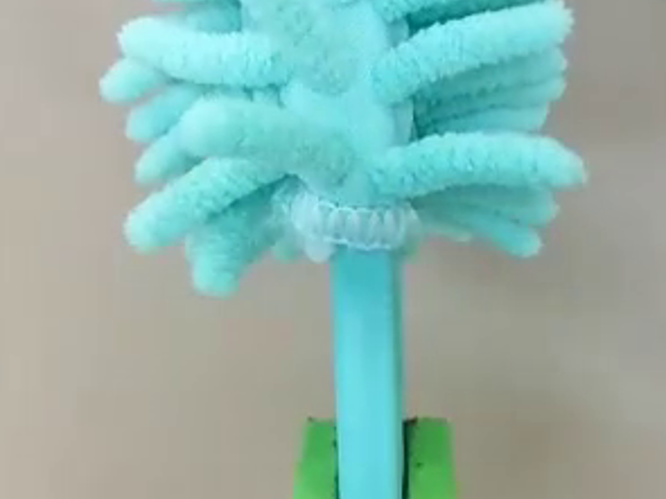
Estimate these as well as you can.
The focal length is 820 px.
what depth is the duster @ <333, 1> at Answer: 9.5 centimetres
what depth is pixel <409, 436> at Answer: 12.8 centimetres
what depth is pixel <450, 129> at Answer: 10.6 centimetres
what depth is pixel <226, 41> at Answer: 10.1 centimetres
what depth is pixel <213, 301> at Answer: 41.0 centimetres
what depth is pixel <445, 479> at Answer: 12.0 centimetres
Find out if pixel <220, 312> is farther than 100 centimetres from the camera
Answer yes or no. Answer: no
Need depth of pixel <290, 154> from the camera. Answer: 9.8 centimetres
